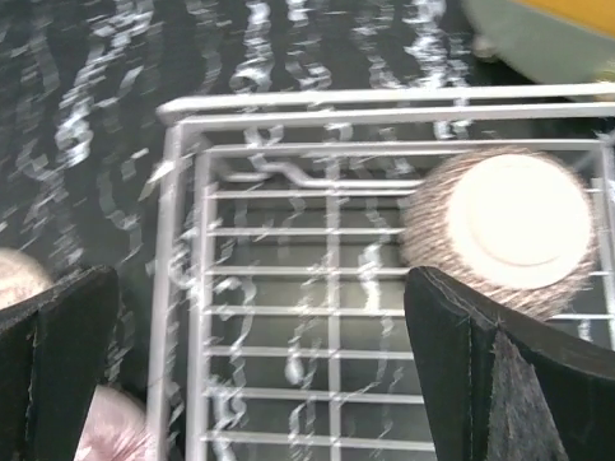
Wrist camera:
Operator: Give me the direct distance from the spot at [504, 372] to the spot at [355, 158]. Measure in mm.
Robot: 305mm
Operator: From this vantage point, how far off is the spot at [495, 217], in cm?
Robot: 26.6cm
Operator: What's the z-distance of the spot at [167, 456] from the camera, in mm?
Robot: 358mm
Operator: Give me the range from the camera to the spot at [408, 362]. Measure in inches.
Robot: 13.9in
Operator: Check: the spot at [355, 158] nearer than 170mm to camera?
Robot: nope
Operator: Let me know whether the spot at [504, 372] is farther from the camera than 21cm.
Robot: nope
